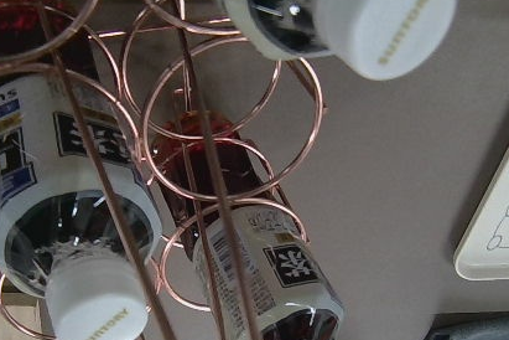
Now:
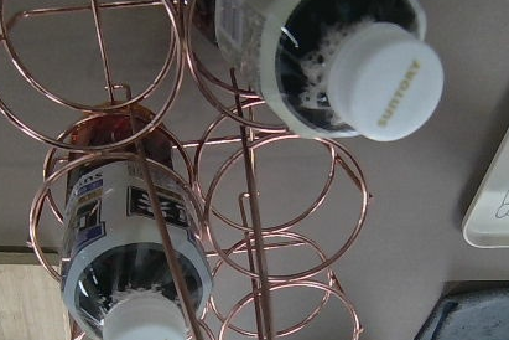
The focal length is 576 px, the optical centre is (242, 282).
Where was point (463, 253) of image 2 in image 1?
[454, 286]
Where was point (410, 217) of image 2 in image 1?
[401, 251]
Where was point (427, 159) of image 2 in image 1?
[420, 192]
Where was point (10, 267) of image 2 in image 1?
out of view
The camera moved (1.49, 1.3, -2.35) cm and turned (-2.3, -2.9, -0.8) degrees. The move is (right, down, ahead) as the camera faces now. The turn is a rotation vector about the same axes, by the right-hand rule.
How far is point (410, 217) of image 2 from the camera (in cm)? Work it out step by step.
Same point in image 1: (401, 251)
Lens distortion: small
Corrected for the turn = (401, 251) rotated by (2.3, 2.9, 0.8) degrees = (434, 230)
Disparity in x = 434 - 410 = 24 px
Pixels from centre = 434 - 242 = 192 px
Depth = (focal length * move right - pixels from centre * move ahead) / disparity = (576 * 1.49 - 192 * (-2.35)) / 24 = (858.24 - (-451.2)) / 24 = 1309.44 / 24 = 54.6 cm
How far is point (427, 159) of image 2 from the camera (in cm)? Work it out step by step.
Same point in image 1: (420, 192)
Lens distortion: small
Corrected for the turn = (420, 192) rotated by (2.3, 2.9, 0.8) degrees = (455, 169)
Disparity in x = 455 - 427 = 28 px
Pixels from centre = 455 - 242 = 213 px
Depth = (focal length * move right - pixels from centre * move ahead) / disparity = (576 * 1.49 - 213 * (-2.35)) / 28 = (858.24 - (-500.55)) / 28 = 1358.79 / 28 = 48.5 cm
